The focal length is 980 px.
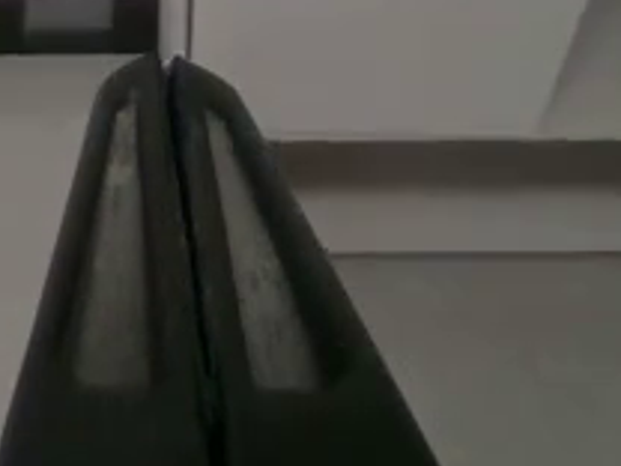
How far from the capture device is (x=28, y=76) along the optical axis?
2.369 feet

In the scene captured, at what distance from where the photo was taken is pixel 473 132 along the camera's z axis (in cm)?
59.1

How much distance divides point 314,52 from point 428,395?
229 millimetres

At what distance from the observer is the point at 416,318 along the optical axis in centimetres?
66.2

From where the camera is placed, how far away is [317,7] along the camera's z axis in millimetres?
502

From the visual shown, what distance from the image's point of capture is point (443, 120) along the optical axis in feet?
1.903

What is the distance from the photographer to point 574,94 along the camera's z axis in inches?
25.00

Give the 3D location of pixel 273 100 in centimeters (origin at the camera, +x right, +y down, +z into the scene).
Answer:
(-2.2, -7.4, 54.4)

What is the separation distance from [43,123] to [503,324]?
0.343 m

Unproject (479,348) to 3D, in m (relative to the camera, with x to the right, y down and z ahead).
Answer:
(0.099, 0.069, 0.656)

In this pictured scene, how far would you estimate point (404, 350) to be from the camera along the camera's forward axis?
648 mm

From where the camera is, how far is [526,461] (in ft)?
2.028

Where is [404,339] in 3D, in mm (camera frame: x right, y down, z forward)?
(54, 65, 651)

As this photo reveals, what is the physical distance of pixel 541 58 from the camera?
55.4 cm
